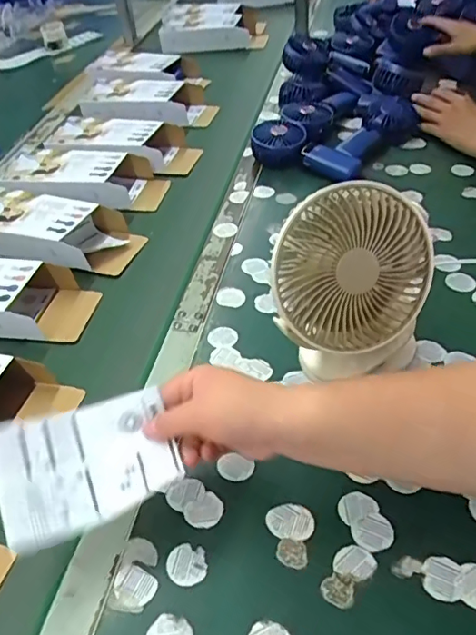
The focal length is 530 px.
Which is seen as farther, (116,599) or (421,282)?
(421,282)

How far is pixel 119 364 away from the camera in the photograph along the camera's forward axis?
23.45 inches

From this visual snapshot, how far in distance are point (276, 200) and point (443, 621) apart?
0.56 metres

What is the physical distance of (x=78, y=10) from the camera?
1355 millimetres

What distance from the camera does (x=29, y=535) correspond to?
0.36 meters

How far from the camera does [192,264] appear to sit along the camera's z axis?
677 millimetres

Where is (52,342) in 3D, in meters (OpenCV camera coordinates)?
(-0.213, 0.028, 0.595)

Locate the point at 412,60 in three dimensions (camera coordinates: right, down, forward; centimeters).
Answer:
(31.0, -45.6, 97.7)

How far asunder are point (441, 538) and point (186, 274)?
40.6 cm

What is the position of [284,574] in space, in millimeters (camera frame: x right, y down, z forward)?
(37, 203, 406)

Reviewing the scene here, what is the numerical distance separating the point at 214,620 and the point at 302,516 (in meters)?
0.11

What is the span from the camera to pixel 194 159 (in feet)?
2.84

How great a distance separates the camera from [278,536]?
0.43 metres

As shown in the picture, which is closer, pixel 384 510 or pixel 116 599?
pixel 116 599

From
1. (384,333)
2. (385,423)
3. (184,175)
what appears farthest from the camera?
(184,175)

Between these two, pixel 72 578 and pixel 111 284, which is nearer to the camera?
pixel 72 578

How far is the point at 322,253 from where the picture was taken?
0.51m

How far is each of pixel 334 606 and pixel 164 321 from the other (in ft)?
1.15

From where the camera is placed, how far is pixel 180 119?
91.4 cm

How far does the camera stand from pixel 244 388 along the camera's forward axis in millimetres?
399

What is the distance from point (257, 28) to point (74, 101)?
44.0cm

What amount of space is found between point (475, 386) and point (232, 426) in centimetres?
17.5

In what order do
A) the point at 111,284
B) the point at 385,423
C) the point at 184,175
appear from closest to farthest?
1. the point at 385,423
2. the point at 111,284
3. the point at 184,175
